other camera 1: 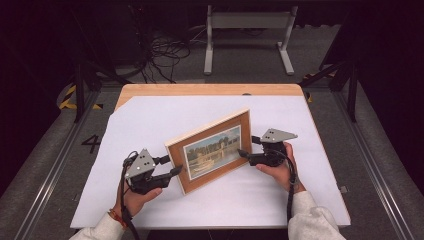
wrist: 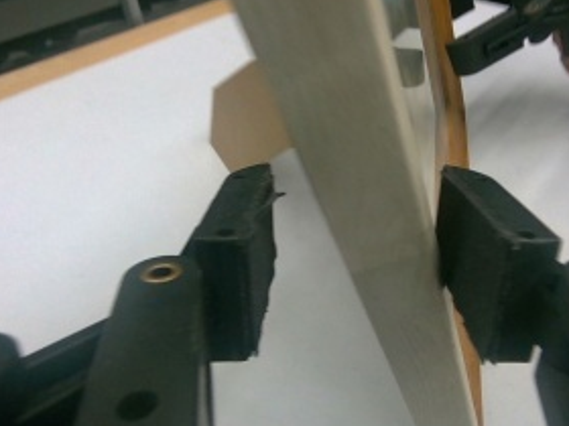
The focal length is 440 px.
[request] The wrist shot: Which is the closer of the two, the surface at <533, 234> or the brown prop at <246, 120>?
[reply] The surface at <533, 234>.
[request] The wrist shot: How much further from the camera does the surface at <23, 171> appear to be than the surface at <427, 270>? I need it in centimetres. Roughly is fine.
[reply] By about 22 cm.
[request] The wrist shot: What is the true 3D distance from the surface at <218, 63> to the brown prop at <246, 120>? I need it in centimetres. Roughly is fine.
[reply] Around 19 cm.
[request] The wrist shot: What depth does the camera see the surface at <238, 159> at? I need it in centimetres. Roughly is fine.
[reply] I'd say 29 cm.
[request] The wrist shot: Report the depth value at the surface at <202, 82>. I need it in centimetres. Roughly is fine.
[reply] Depth: 40 cm.
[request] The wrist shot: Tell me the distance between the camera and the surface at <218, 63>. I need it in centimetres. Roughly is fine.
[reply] It's roughly 43 cm from the lens.
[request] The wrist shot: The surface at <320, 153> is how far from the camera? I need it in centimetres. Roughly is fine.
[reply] Its depth is about 8 cm.
